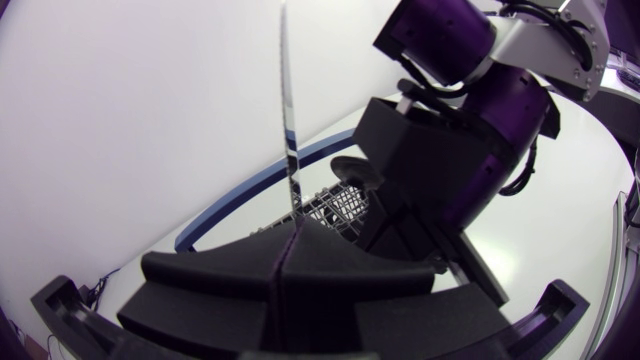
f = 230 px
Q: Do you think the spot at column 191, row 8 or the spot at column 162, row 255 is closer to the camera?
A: The spot at column 162, row 255.
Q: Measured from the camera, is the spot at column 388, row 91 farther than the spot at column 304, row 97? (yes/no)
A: Yes.
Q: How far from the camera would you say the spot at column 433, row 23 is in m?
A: 0.084 m.
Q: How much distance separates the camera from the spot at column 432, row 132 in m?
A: 0.082 m.
